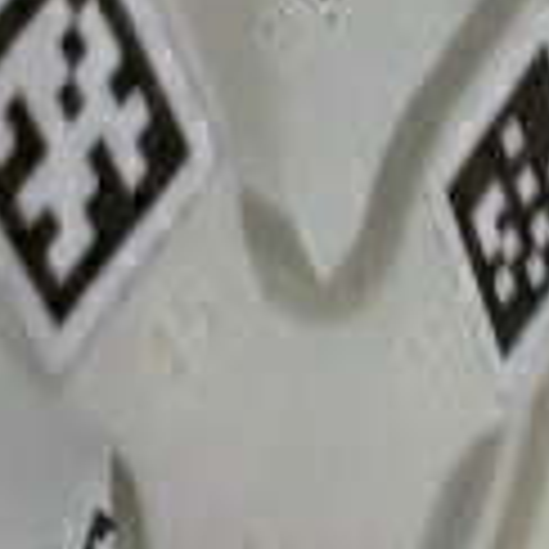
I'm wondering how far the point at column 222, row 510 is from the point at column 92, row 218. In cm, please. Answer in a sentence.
The distance separating the point at column 92, row 218 and the point at column 222, row 510 is roughly 3.1 centimeters.
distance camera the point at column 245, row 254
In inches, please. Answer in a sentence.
Relative to the camera, the point at column 245, row 254 sits at a depth of 3.8 inches.
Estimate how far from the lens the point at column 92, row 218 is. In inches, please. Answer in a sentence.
Relative to the camera, the point at column 92, row 218 sits at a depth of 3.5 inches.
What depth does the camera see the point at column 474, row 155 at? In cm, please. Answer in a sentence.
Relative to the camera, the point at column 474, row 155 sits at a depth of 9.8 centimeters.
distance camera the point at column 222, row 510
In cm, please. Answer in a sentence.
Relative to the camera, the point at column 222, row 510 sits at a depth of 10.4 centimeters.
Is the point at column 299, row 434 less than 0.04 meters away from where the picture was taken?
Nope
